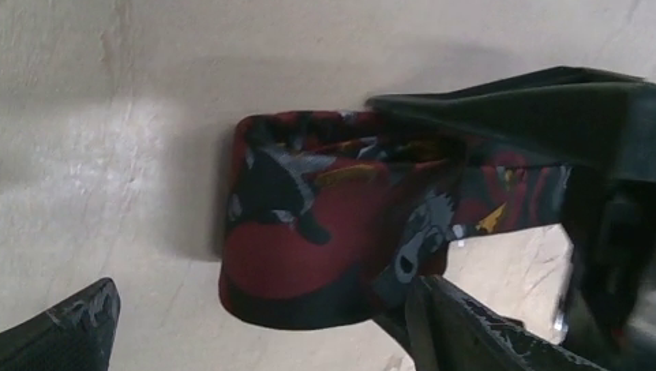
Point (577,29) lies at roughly 305 millimeters from the camera.
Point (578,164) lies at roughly 158 millimeters from the camera.
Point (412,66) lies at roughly 247 millimeters from the camera.
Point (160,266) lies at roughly 212 millimeters from the camera.
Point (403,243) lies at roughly 202 millimeters from the camera.
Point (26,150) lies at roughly 170 millimeters from the camera.
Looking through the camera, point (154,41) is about 181 millimeters away.
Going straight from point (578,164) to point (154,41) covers 129 millimeters.
